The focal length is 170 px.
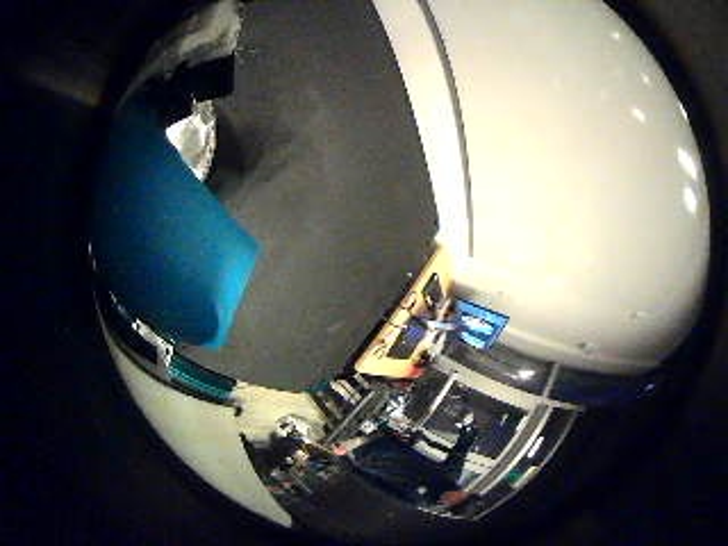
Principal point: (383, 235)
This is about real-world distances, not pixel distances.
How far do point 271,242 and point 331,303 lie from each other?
22.6 centimetres

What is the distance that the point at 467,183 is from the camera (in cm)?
65.2

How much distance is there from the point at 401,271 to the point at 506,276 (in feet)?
2.176

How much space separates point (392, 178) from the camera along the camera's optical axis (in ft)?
1.723

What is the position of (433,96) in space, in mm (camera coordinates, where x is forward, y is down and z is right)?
(475, -453, 134)

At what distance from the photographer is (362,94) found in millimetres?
373

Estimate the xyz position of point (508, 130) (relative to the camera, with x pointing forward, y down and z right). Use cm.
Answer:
(43.0, -32.0, 36.4)

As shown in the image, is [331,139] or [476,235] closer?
[331,139]

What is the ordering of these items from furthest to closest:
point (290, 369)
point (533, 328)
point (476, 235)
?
point (533, 328)
point (476, 235)
point (290, 369)

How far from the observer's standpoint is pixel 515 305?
100.1 centimetres

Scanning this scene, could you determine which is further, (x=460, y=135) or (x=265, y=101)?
(x=460, y=135)

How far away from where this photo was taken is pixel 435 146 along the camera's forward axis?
2.017 feet

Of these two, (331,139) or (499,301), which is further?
(499,301)

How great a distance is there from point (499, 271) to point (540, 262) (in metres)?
0.257

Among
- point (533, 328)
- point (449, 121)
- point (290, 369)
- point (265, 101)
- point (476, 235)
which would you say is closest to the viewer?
point (265, 101)

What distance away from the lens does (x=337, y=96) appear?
1.069 ft

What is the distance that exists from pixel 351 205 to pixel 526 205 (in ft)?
2.047

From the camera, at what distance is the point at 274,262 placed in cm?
30.0

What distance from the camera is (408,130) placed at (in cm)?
54.0

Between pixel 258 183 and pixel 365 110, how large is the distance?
0.319 m

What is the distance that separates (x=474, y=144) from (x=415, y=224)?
1.201ft

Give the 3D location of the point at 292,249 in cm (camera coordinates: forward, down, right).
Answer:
(32.7, 3.5, -21.0)

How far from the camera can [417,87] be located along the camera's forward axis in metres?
0.474
